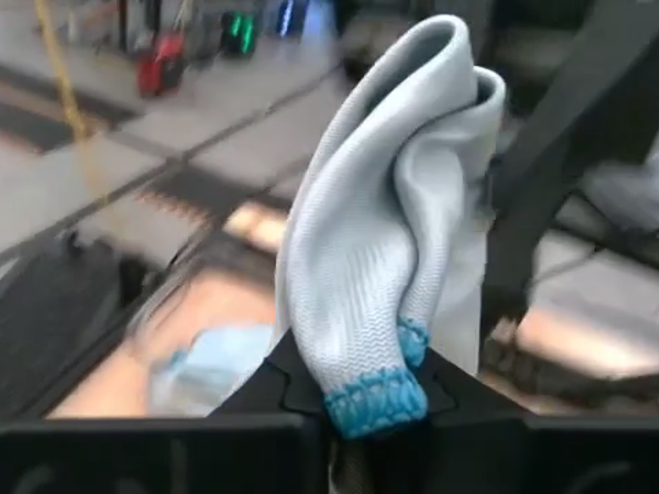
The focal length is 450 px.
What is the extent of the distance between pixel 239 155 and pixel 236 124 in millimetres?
557

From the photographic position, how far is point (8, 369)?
70.3 cm

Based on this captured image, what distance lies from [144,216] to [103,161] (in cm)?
61.3

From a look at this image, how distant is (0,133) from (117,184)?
840mm

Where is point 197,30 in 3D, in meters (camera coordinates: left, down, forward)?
(1.239, -2.016, 4.066)

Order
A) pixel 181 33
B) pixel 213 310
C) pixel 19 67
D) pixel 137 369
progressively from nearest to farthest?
pixel 137 369, pixel 213 310, pixel 19 67, pixel 181 33

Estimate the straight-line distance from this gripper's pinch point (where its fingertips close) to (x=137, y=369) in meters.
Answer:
0.420

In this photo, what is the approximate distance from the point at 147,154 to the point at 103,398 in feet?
8.258

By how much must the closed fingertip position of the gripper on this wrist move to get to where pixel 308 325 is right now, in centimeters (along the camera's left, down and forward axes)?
(0.7, -0.7, -3.8)

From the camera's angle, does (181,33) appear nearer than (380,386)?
No

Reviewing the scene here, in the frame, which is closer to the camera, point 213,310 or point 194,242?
point 213,310

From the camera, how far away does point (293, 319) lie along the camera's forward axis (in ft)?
0.244

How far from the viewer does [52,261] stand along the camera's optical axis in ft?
3.095

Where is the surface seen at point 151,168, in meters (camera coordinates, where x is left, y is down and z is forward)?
(1.046, -0.464, 2.546)

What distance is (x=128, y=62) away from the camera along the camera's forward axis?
3.911 metres

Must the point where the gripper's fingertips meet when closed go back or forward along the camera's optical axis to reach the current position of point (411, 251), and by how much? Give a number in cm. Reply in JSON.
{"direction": "back", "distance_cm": 2.6}

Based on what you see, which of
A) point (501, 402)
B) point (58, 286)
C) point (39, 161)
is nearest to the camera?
point (501, 402)

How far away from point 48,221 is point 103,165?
0.622 metres

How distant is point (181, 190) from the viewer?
2425 millimetres

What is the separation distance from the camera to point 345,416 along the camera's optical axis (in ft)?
0.207

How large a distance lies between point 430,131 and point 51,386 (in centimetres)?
44.7

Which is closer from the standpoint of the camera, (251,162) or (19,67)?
(251,162)

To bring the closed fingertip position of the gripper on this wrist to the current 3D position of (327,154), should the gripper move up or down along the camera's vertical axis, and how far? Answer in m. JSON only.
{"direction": "up", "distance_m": 0.039}

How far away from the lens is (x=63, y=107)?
114.67 inches

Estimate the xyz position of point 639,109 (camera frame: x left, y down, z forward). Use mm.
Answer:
(-100, -45, 150)

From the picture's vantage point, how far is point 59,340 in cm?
77.3

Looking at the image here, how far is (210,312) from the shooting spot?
0.549m
